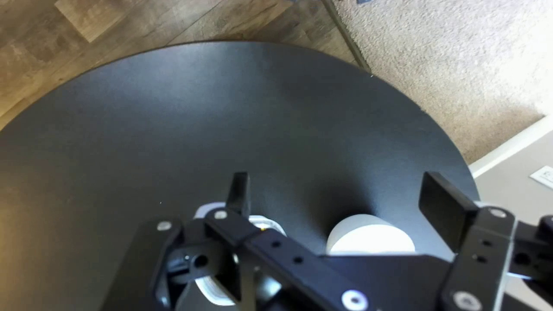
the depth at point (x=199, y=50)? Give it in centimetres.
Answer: 48.2 centimetres
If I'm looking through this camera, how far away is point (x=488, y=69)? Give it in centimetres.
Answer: 133.8 centimetres
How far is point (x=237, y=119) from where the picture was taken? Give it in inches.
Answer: 20.8 inches
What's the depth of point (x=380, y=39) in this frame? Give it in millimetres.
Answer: 1253 millimetres
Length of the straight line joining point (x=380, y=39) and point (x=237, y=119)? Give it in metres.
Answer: 0.955 metres
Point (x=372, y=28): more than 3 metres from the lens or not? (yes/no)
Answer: No
